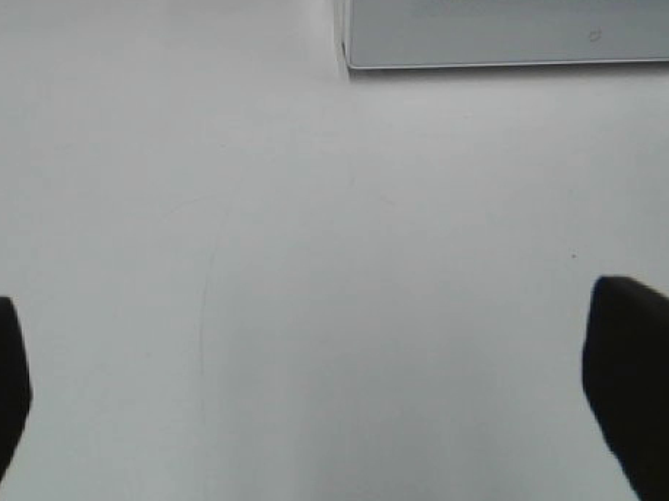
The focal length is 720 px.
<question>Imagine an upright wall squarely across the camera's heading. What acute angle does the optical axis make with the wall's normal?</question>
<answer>54 deg</answer>
